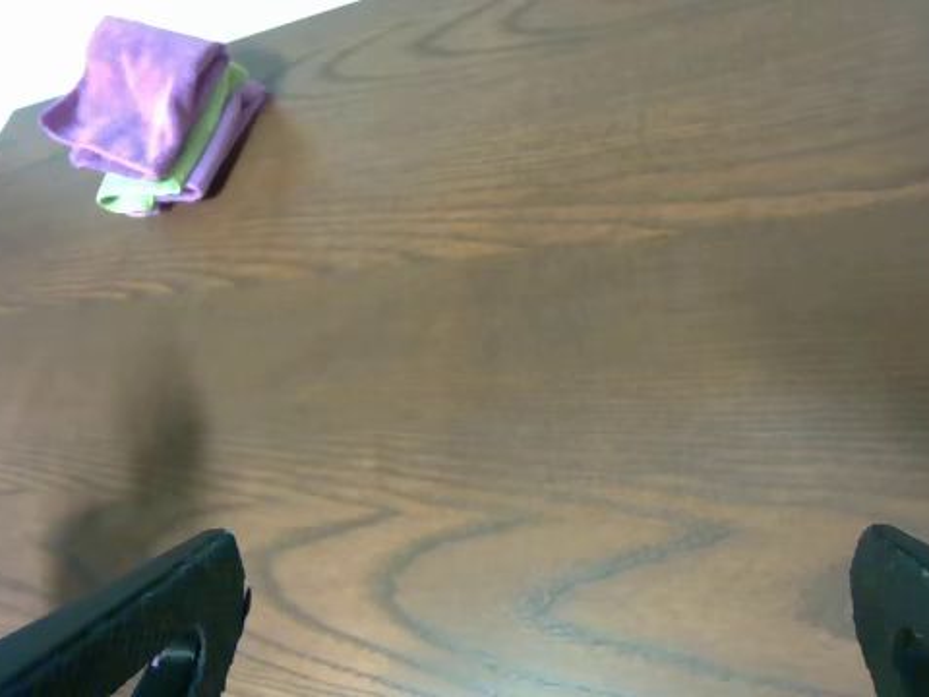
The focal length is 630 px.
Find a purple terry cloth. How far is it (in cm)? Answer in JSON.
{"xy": [124, 117], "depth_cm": 56.4}
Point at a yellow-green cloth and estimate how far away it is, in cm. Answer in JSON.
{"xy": [128, 194], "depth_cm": 58.7}
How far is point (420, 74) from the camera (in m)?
0.563
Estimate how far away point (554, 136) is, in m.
0.466
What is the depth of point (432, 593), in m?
0.349
